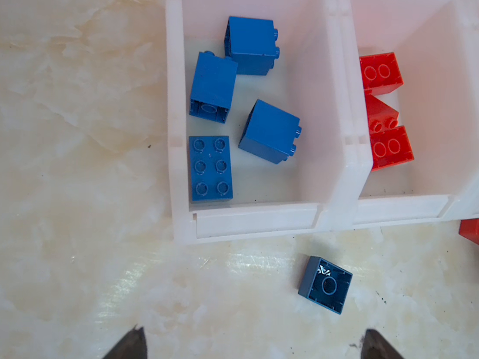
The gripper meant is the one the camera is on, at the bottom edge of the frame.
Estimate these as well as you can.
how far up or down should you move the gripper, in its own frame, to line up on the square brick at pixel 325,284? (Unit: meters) Down by 0.092 meters
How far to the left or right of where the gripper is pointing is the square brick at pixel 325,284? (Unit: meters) Right by 0.058 meters
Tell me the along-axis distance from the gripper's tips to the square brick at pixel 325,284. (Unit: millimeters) 113 millimeters
